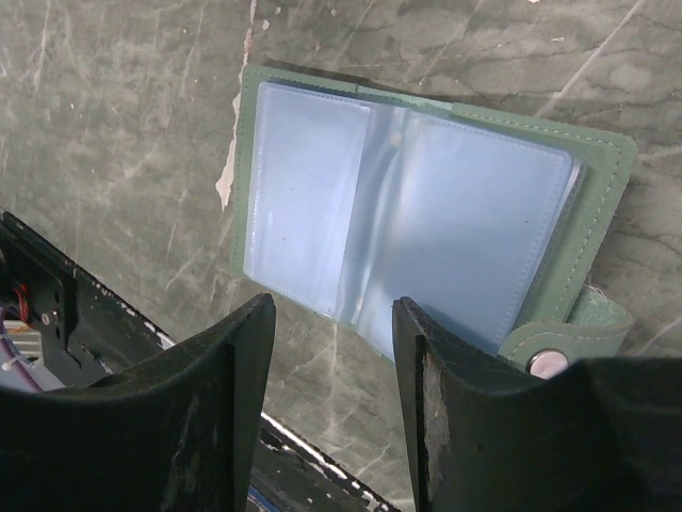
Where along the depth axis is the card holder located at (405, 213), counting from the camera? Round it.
Close to 16 cm.
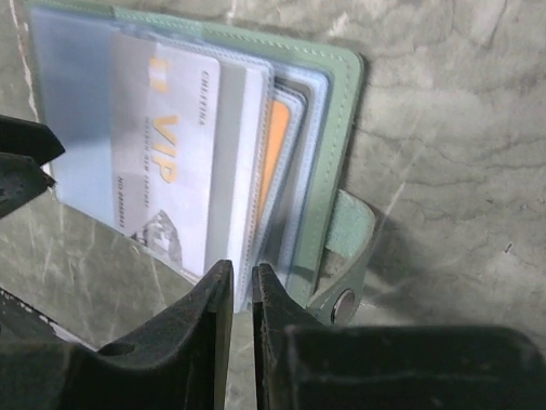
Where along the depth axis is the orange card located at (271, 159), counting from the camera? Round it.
Close to 14 cm.
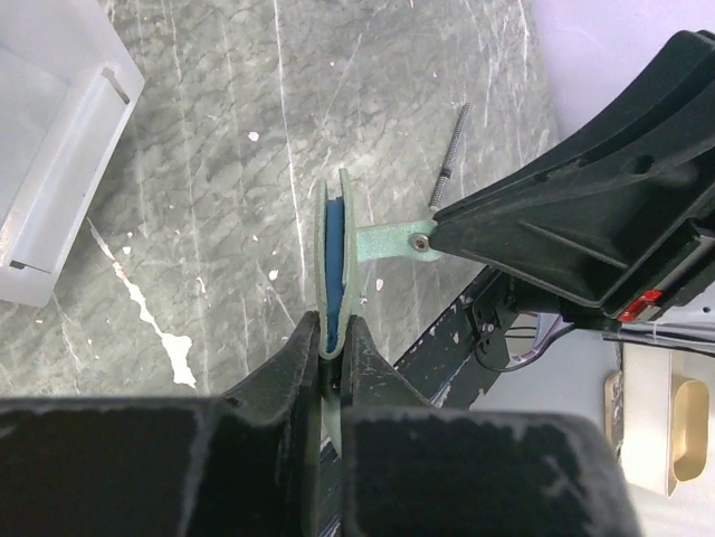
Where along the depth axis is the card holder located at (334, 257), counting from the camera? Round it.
Close to 14 cm.
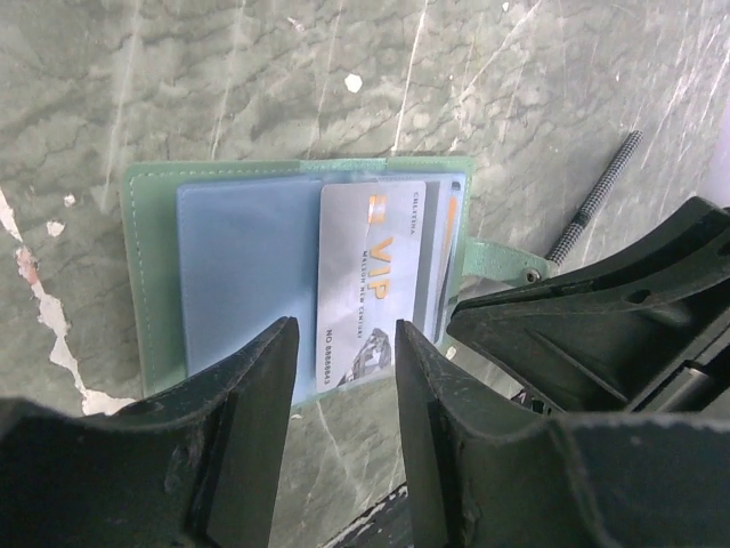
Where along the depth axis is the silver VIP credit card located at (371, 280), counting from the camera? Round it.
Close to 19 cm.
